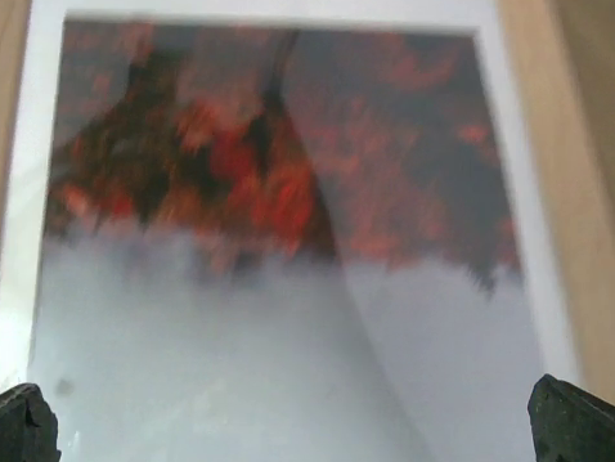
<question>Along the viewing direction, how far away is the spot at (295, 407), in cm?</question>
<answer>23.6 centimeters</answer>
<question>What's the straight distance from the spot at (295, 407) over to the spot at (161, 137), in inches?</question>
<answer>6.2 inches</answer>
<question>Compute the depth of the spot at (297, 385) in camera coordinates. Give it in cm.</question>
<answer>24.0 centimeters</answer>
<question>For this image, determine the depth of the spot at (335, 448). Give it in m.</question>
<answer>0.233 meters</answer>
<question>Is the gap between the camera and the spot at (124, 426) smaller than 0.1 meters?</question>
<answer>nope</answer>
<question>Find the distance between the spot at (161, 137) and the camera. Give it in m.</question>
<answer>0.273 meters</answer>
